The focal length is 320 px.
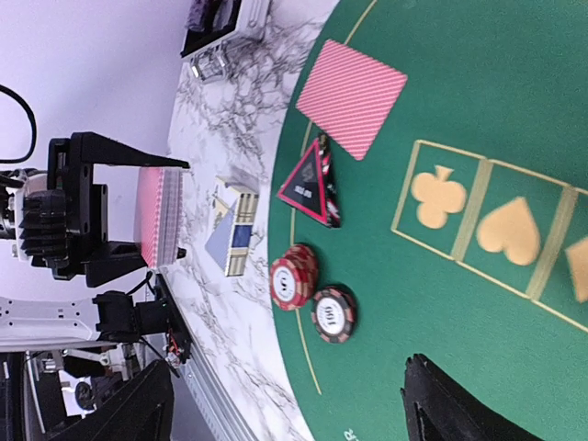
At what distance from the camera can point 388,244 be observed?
0.183 meters

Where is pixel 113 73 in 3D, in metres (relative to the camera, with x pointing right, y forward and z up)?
(-0.330, 0.500, 0.275)

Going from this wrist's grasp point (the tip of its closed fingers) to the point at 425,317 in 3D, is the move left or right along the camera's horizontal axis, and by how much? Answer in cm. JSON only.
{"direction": "right", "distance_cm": 7.7}

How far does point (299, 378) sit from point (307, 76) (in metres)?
0.253

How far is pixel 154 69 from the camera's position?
0.541 m

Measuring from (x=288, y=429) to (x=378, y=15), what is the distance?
0.360m

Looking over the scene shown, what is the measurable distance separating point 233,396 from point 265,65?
1.276ft

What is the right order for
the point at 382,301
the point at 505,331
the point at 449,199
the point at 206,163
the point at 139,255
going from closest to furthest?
the point at 505,331 < the point at 449,199 < the point at 382,301 < the point at 139,255 < the point at 206,163

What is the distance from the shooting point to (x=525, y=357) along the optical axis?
111mm

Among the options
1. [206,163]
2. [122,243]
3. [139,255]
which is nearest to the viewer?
[139,255]

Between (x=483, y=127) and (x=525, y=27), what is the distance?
0.198 ft

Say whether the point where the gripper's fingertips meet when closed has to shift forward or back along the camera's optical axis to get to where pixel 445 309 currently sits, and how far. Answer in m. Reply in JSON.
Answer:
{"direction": "forward", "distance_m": 0.057}

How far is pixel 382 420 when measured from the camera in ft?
0.578

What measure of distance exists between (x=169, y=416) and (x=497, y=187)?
0.167m

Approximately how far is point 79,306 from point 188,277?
19.6 cm

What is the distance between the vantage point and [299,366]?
0.814ft

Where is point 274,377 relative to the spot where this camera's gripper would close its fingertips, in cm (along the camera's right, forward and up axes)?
(-1.3, 18.7, -10.2)

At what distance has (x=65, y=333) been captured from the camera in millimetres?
397

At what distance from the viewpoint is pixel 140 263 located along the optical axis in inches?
8.27

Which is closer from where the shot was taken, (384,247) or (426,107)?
(426,107)

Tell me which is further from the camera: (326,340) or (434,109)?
(326,340)

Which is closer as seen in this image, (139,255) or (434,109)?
(434,109)

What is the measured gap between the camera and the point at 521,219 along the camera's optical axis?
4.70 inches

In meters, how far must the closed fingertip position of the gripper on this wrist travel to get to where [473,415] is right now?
0.058

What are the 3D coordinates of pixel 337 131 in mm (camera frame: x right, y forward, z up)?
(36, 216, 61)

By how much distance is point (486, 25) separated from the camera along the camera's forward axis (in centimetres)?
12.4

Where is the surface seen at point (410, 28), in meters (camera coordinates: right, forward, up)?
(0.077, 0.163, 0.119)
